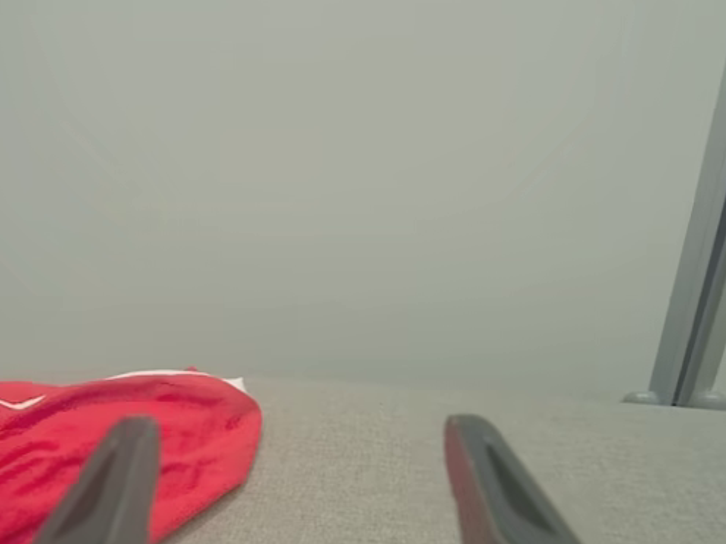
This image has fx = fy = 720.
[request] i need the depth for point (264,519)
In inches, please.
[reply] 12.8 inches.
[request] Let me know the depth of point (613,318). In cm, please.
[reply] 77.6 centimeters.
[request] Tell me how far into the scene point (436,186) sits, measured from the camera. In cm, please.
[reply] 74.7 centimeters.
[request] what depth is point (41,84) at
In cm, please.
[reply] 73.8 centimeters.
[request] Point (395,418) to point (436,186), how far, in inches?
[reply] 14.0 inches.
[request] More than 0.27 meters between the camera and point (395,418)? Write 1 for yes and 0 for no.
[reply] 1
